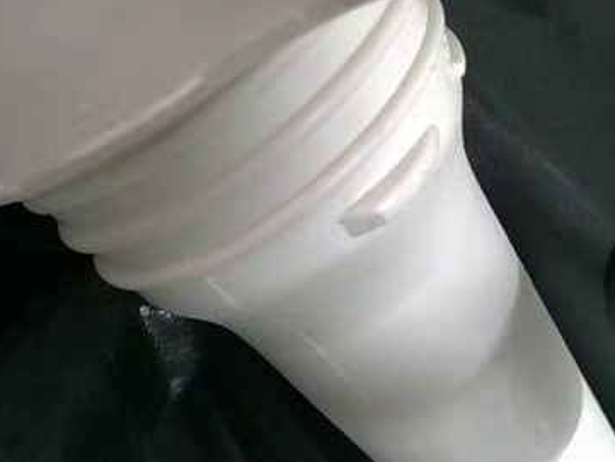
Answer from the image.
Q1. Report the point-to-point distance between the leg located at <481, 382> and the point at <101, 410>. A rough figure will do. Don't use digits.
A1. four centimetres

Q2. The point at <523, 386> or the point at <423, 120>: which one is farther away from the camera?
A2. the point at <523, 386>

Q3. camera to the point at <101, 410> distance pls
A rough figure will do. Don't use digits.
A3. seven centimetres

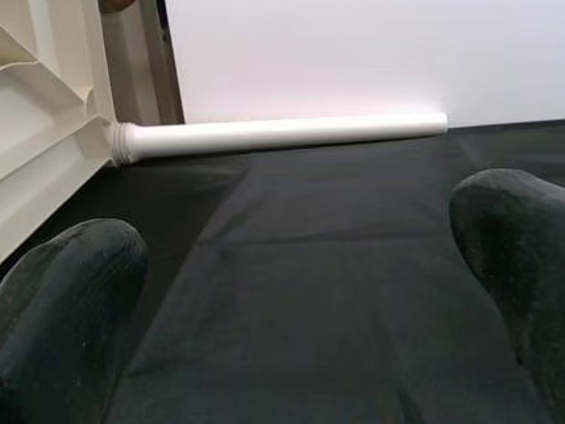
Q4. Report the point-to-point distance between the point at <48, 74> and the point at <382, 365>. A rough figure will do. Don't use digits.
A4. thirty-four centimetres

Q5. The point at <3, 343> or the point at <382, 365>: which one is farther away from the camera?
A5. the point at <382, 365>

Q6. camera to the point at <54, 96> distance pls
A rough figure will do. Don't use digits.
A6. forty-four centimetres

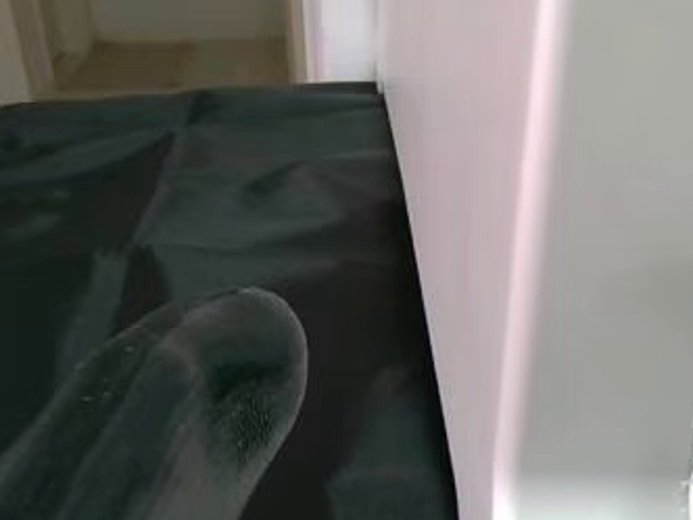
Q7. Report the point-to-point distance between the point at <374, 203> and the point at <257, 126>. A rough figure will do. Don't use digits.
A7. fourteen centimetres

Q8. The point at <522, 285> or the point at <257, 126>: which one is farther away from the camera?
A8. the point at <257, 126>

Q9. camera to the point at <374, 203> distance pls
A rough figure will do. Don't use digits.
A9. thirty-eight centimetres

